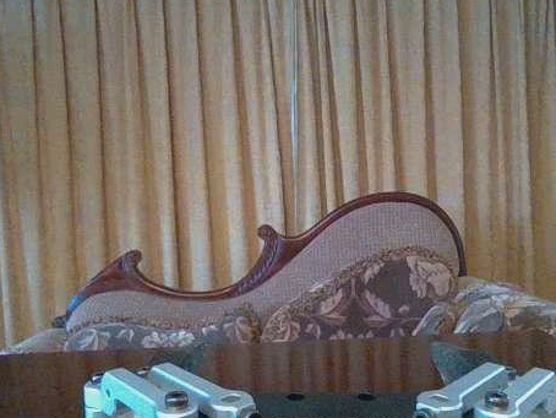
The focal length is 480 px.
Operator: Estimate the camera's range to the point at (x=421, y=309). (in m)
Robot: about 1.61 m
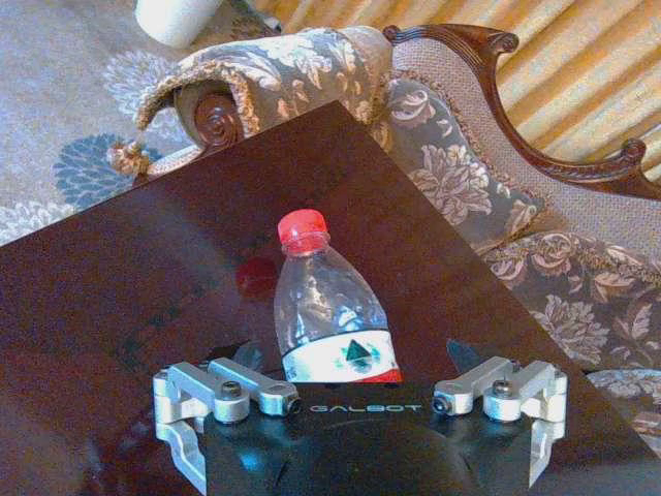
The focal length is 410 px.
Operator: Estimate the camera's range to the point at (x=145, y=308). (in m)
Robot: about 0.23 m
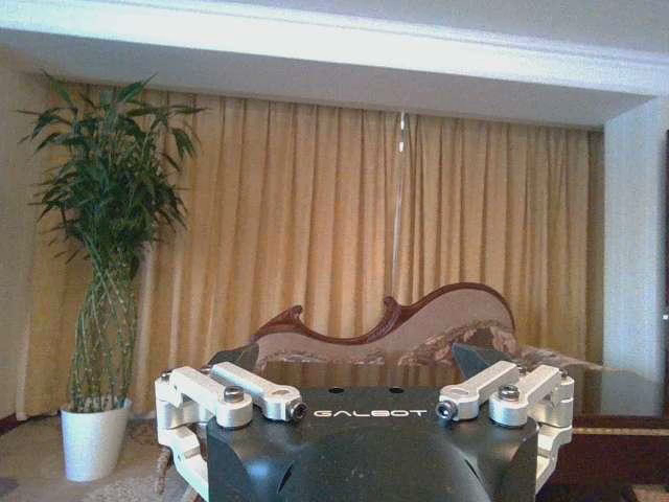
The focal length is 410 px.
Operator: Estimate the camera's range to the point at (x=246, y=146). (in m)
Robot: about 2.96 m
